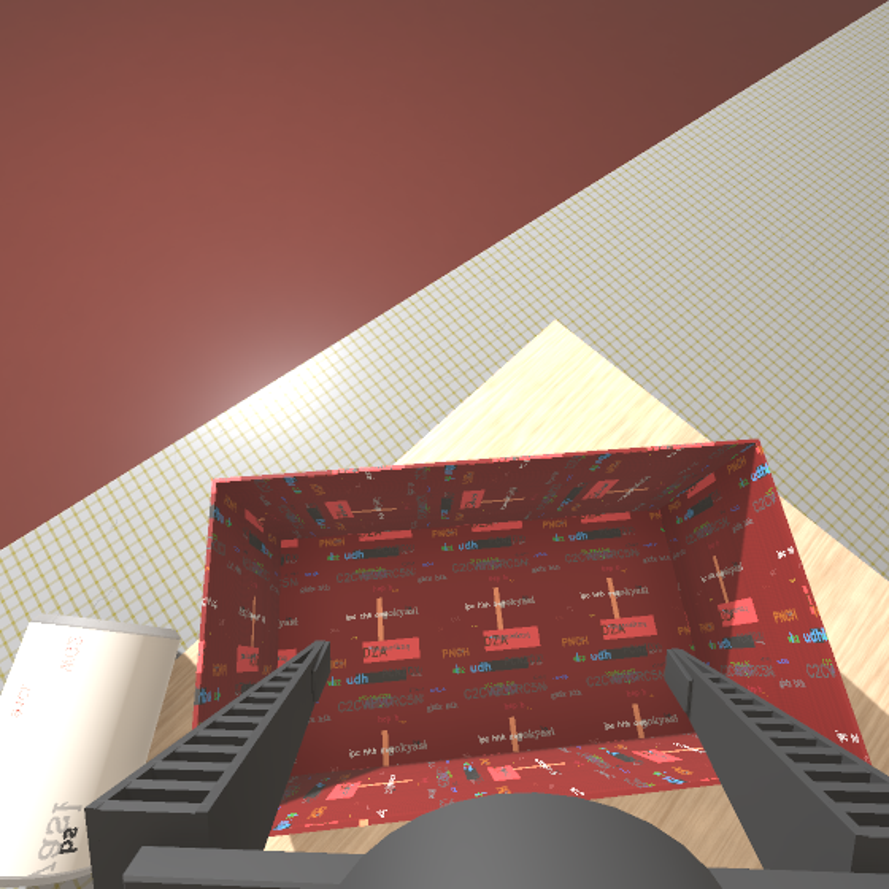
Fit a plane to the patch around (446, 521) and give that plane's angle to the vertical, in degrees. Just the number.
2
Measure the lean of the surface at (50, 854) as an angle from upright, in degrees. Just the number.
52
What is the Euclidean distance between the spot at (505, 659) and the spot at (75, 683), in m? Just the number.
0.23
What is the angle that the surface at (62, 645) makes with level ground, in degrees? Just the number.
1
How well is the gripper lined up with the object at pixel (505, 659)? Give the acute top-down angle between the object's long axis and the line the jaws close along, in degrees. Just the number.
6
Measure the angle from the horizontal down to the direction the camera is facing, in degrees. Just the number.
67
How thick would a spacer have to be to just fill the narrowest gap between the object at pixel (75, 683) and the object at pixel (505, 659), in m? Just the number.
0.05
